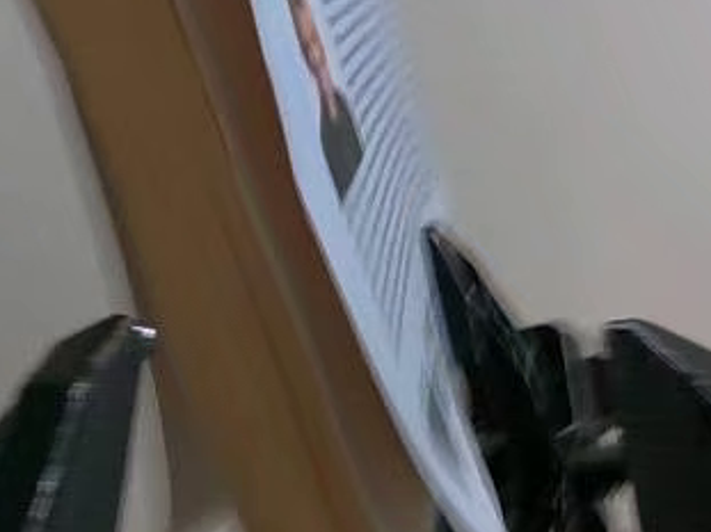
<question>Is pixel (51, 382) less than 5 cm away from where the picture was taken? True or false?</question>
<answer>False.</answer>
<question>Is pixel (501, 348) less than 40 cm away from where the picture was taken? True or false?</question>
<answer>True.</answer>
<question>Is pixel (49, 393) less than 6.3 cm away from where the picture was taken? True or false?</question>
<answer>False.</answer>
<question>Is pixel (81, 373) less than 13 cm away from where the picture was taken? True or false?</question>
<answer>True.</answer>
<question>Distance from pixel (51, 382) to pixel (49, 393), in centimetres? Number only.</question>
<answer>0.2</answer>
